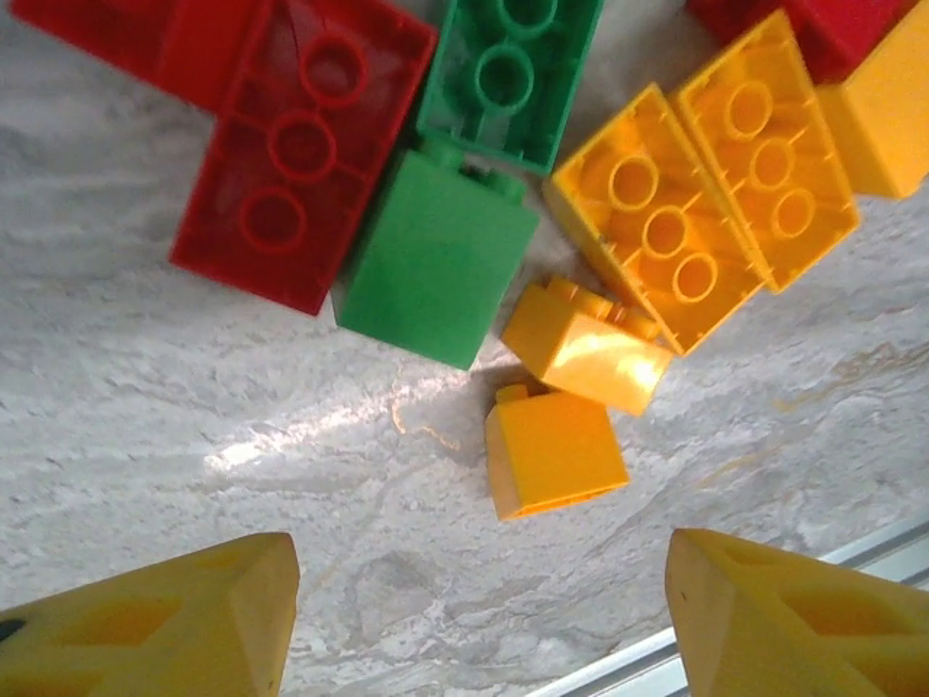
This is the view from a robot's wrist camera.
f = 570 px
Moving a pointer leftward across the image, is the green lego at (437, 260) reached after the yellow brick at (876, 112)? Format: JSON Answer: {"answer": "yes"}
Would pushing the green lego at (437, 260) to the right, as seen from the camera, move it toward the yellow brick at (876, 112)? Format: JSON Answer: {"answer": "yes"}
